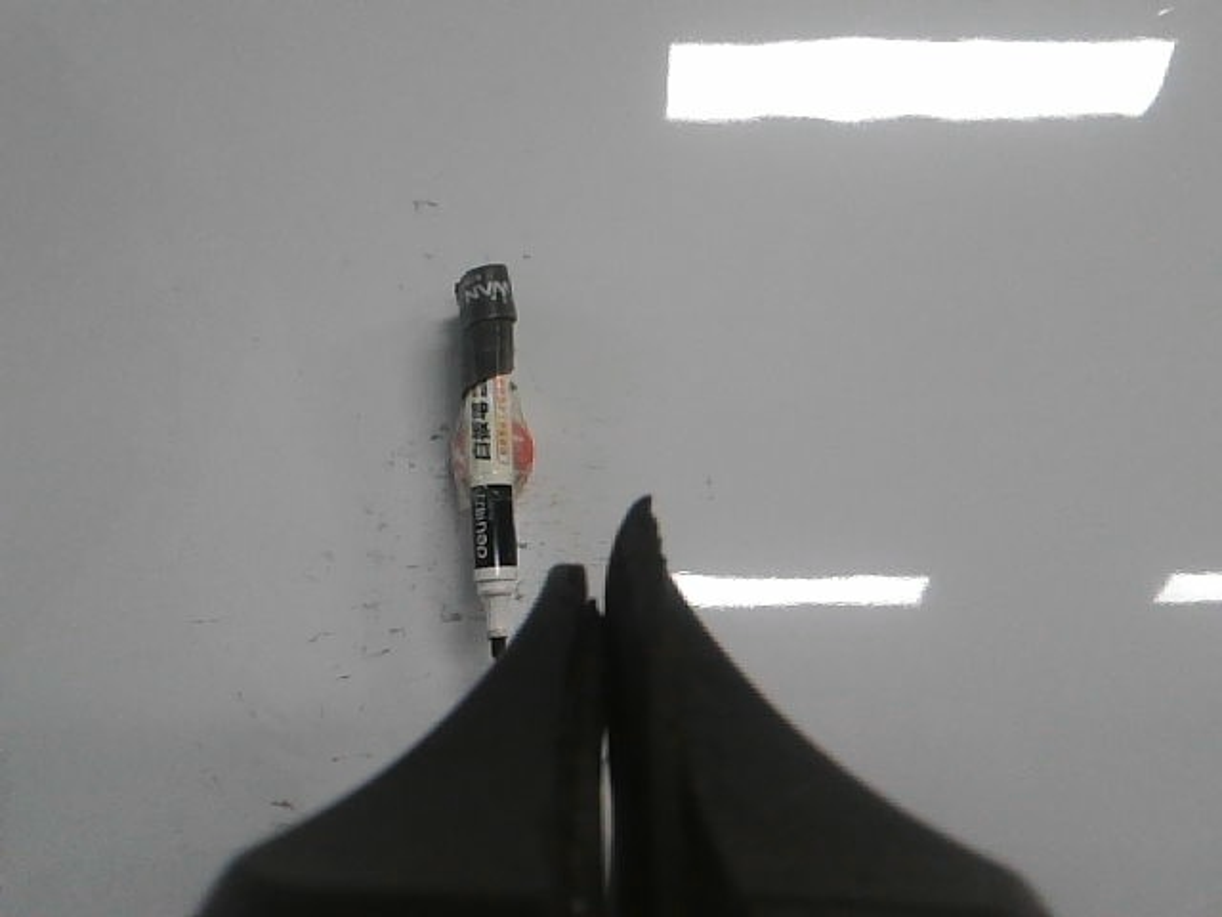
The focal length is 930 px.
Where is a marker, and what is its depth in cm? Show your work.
Location: (493, 449)
Opposite edges: (453, 460), (531, 460)
Size in the image = 531 - 453 = 78 px
Physical size ≈ 2.8 cm
Depth = focal length · physical size / size in the image = 930 · 2.8 / 78 = 33.4 cm
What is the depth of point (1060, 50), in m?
0.398
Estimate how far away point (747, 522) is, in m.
0.348
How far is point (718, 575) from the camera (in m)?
0.343
